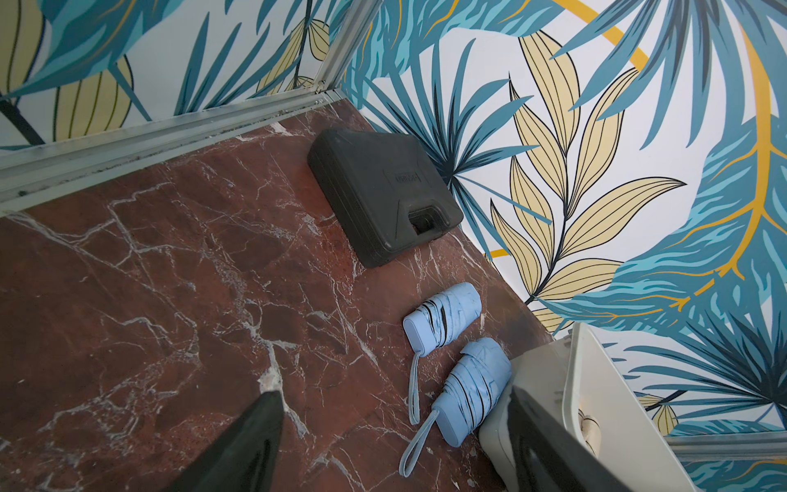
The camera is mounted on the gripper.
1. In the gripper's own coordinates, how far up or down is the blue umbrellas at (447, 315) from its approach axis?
down 0.178 metres
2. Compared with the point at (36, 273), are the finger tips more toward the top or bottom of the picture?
bottom
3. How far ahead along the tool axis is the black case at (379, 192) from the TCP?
0.310 metres
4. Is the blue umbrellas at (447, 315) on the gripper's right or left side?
right
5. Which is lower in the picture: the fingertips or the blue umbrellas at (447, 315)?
the fingertips
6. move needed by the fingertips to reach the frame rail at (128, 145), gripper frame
left 0.276 metres, up 0.045 metres and forward 0.239 metres
